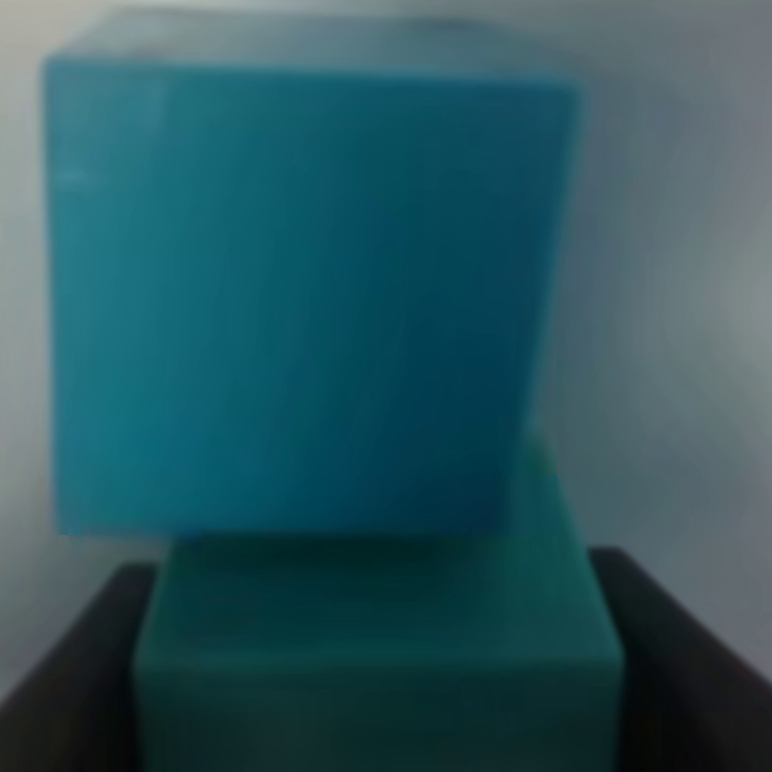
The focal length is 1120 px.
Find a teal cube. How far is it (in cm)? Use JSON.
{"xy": [376, 658], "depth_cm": 10.6}
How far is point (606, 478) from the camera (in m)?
0.143
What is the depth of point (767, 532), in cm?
14.7
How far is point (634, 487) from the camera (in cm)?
14.3
